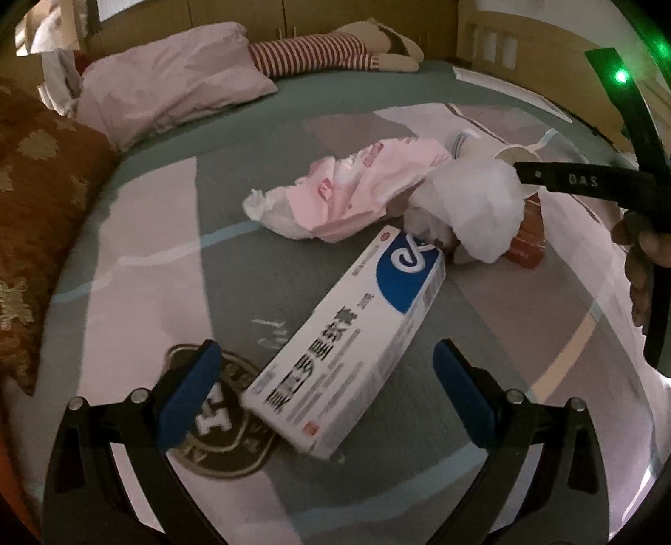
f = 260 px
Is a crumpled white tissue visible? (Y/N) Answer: Y.
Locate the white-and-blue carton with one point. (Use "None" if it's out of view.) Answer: (349,335)
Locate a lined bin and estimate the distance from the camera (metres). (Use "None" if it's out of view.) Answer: None
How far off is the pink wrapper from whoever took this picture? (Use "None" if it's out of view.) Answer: I'd estimate 0.154 m.
